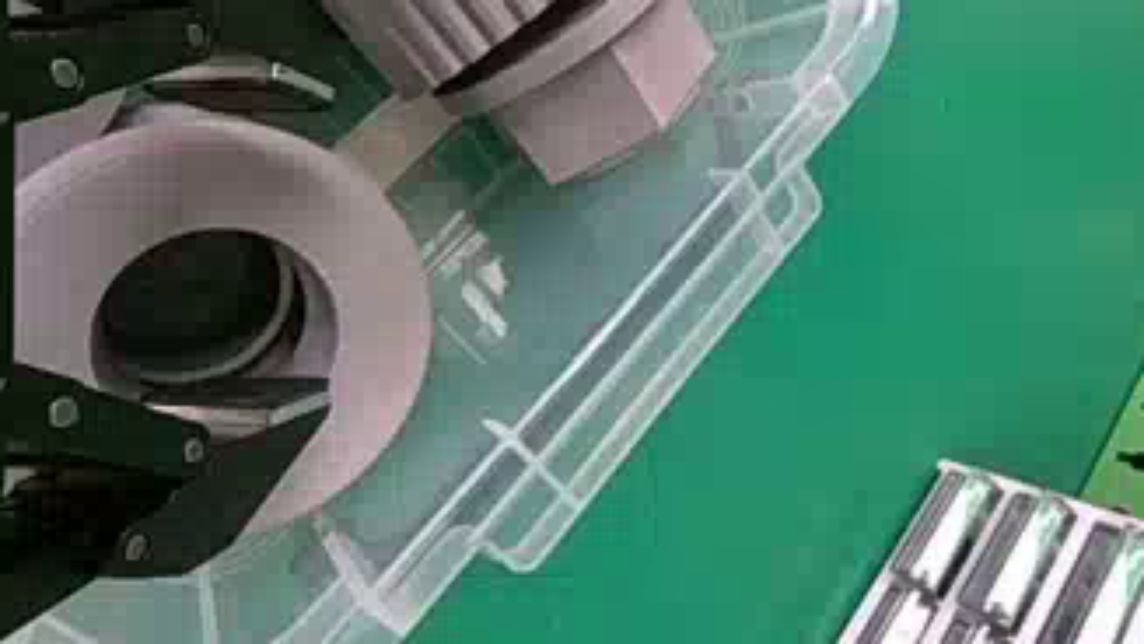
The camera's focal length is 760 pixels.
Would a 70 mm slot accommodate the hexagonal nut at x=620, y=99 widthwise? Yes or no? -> yes
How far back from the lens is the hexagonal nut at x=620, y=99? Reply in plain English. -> Seen from the camera, the hexagonal nut at x=620, y=99 lies at a depth of 24.2 cm.
